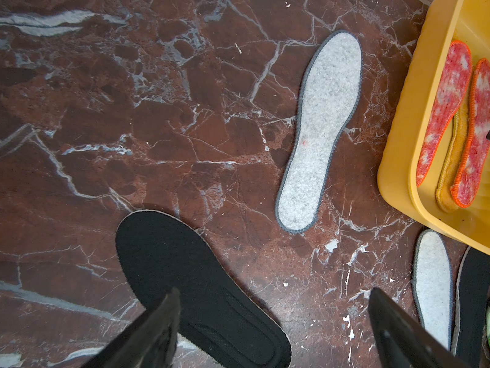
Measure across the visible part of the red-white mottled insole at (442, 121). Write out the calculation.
True span ≈ 20.6 cm
Opposite edges: (428, 171), (465, 43)
Apparent span = √((465 - 428)² + (171 - 43)²) = 133 px
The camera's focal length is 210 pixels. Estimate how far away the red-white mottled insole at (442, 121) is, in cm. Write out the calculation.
Depth = focal length · true span / apparent span = 210 · 20.6 / 133 = 32.5 cm
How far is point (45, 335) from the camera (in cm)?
18.5
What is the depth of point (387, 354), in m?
0.08
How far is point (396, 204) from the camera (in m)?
0.27
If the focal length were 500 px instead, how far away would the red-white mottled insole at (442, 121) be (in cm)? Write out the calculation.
Depth = focal length · true span / apparent span = 500 · 20.6 / 133 = 77.4 cm
